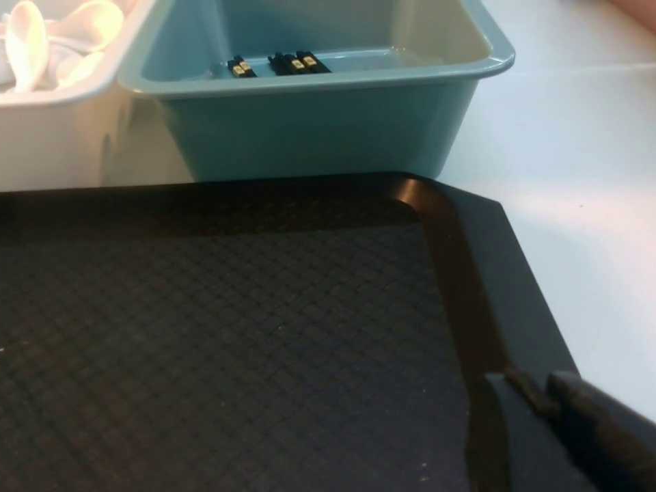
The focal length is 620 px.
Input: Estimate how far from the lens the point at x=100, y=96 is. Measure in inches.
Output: Approx. 15.7 in
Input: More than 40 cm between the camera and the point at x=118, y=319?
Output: Nope
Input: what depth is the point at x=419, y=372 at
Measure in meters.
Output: Approx. 0.292 m
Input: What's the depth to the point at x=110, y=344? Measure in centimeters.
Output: Approx. 31.2 cm
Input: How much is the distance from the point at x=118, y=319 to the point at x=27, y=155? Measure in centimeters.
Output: Approx. 14.7 cm
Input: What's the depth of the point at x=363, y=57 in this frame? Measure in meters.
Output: Approx. 0.601 m
